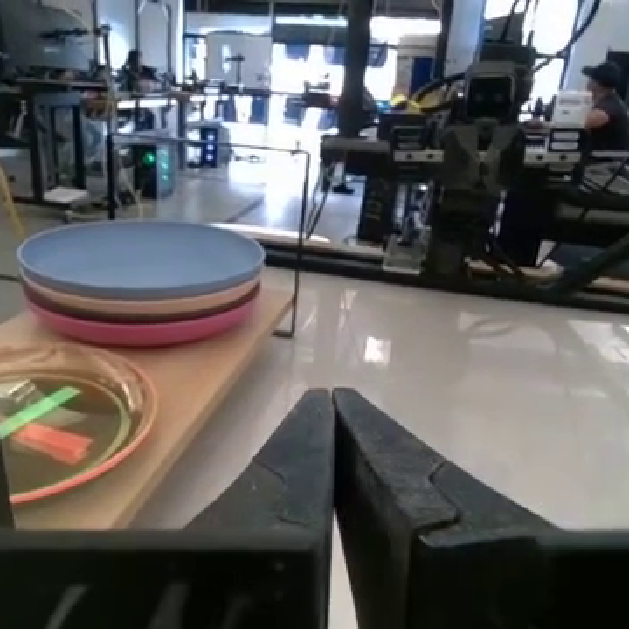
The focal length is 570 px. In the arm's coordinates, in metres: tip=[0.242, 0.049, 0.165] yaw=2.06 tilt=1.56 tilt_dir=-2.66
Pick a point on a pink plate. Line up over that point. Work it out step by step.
Pink plate: at (145, 327)
Going straight down, the gripper lands: below the picture
Error right in the picture ≈ -0.102 m
Error up in the picture ≈ 0.282 m
Picture right, in the arm's axes = (cos(yaw), sin(yaw)) = (cos(2.06), sin(2.06)) = (-0.470, 0.883)
Picture up, in the arm's axes = (-sin(yaw), cos(yaw)) = (-0.883, -0.470)
Move = error right * picture right + error up * picture up = -0.102 * (-0.470, 0.883) + 0.282 * (-0.883, -0.470) = (-0.201, -0.223) m
Target = tip + move = (0.242, 0.049) + (-0.201, -0.223) = (0.041, -0.174) m
Length of the move = sqrt((-0.201)^2 + (-0.223)^2) = 0.300 m
Lined up to begin with (within 0.02 m)? 0.300 >= 0.02, so no
